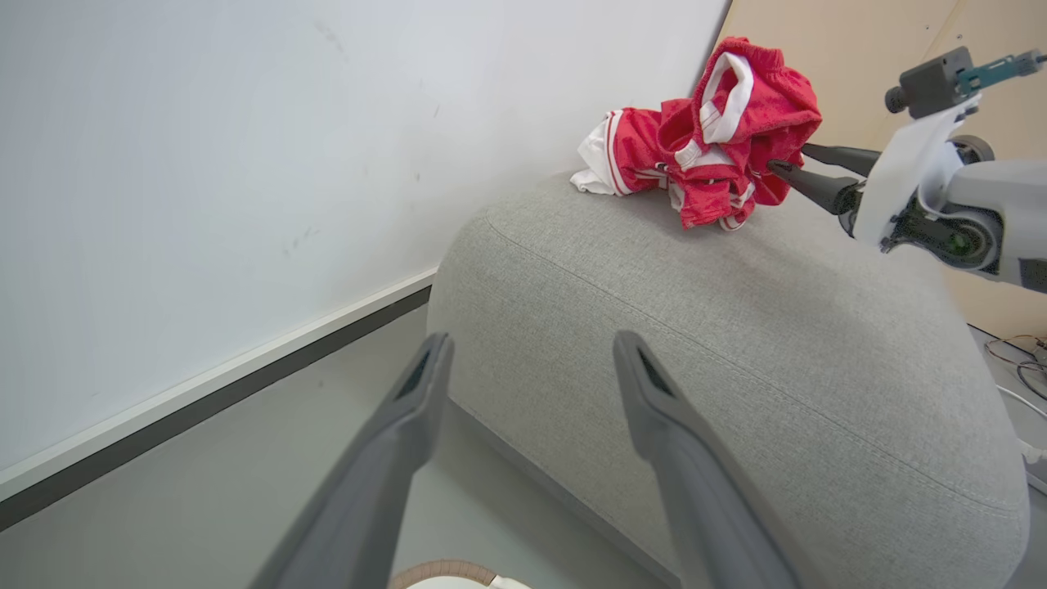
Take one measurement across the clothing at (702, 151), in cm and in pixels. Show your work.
Physical size ≈ 13.9 cm
Opposite edges: (670, 100), (745, 219)
Apparent size = √((745 - 670)² + (219 - 100)²) = 141 px
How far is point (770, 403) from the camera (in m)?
0.294
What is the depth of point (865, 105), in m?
0.989
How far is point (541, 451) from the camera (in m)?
0.417
